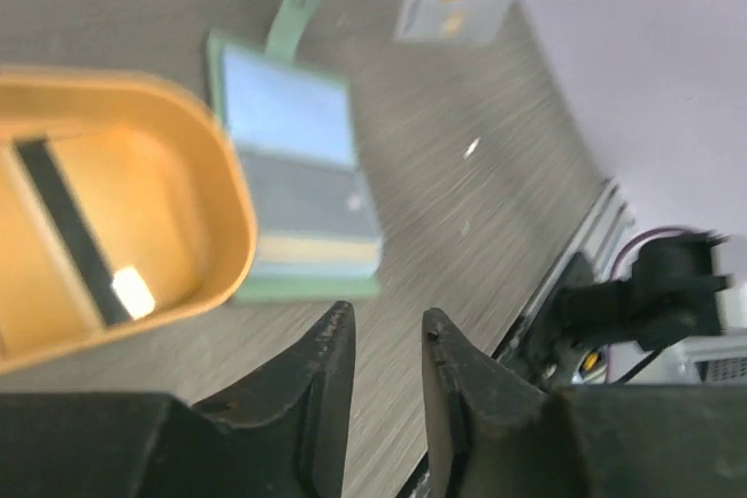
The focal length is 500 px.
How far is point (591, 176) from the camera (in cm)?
68.0
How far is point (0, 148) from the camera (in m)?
0.199
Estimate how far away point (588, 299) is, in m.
0.476
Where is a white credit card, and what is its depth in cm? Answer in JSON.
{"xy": [456, 5], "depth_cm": 22.9}
